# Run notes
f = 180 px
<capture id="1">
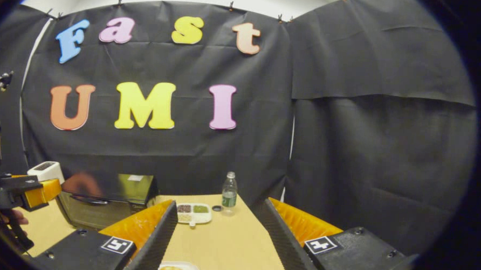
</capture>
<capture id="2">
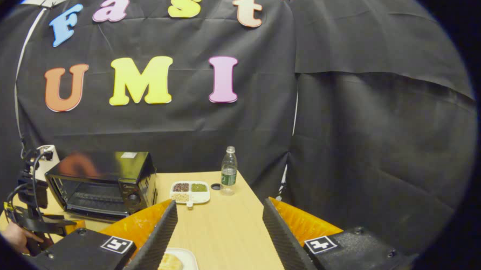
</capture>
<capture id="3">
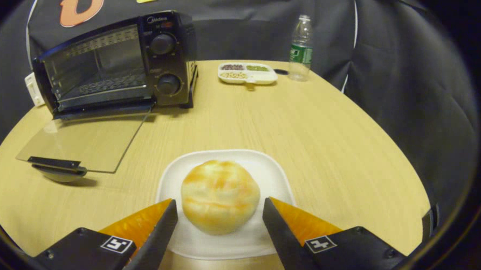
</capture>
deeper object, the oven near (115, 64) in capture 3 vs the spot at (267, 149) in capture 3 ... the oven near (115, 64) in capture 3
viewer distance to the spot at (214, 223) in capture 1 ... 60 cm
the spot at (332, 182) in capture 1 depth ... 79 cm
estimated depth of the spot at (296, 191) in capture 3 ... 19 cm
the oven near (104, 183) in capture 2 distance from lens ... 35 cm
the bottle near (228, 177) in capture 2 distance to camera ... 63 cm
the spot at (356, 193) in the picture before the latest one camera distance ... 63 cm
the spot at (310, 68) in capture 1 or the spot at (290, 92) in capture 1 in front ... the spot at (310, 68) in capture 1
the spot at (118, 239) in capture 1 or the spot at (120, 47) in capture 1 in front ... the spot at (118, 239) in capture 1
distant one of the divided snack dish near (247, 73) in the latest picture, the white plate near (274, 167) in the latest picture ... the divided snack dish
